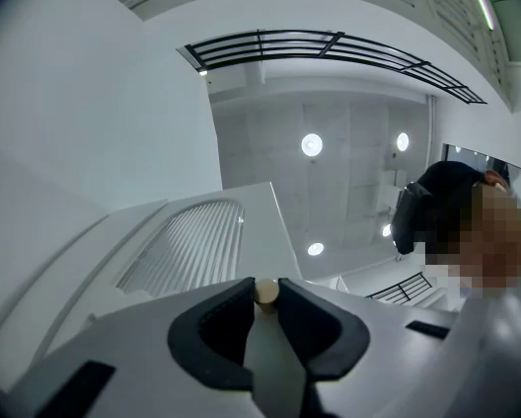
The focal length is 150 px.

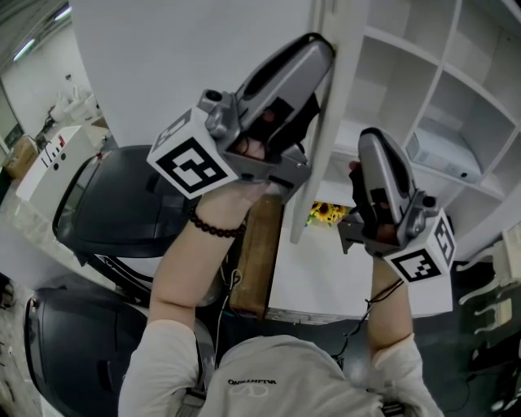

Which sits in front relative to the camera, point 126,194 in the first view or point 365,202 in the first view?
point 126,194 in the first view

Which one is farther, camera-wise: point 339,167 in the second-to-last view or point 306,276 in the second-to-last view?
point 306,276 in the second-to-last view

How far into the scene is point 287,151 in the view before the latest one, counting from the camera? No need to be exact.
14 ft

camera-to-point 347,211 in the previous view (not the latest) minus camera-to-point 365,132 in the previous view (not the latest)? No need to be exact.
4 ft

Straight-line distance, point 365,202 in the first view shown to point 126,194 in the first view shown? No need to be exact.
20 ft

